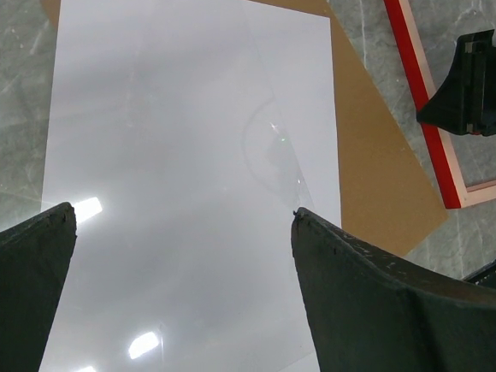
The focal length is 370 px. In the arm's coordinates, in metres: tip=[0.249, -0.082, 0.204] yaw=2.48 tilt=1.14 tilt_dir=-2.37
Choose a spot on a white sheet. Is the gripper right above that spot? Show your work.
White sheet: pixel (192, 150)
Where the gripper would land: (128, 236)
Offset right in the image ≈ 0.057 m
Offset up in the image ≈ 0.084 m
Image right, in the arm's axes = (cos(yaw), sin(yaw)) = (cos(2.48), sin(2.48)) = (-0.789, 0.614)
Image up, in the arm's axes = (-sin(yaw), cos(yaw)) = (-0.614, -0.789)
Move = offset right × image right + offset up × image up = 0.057 × (-0.789, 0.614) + 0.084 × (-0.614, -0.789) = (-0.097, -0.031) m
Goal = tip + move = (0.249, -0.082) + (-0.097, -0.031) = (0.152, -0.113) m
Length of the move = √((-0.097)² + (-0.031)²) = 0.102 m
Lined up (within 0.02 m)? 0.102 ≥ 0.02, so no
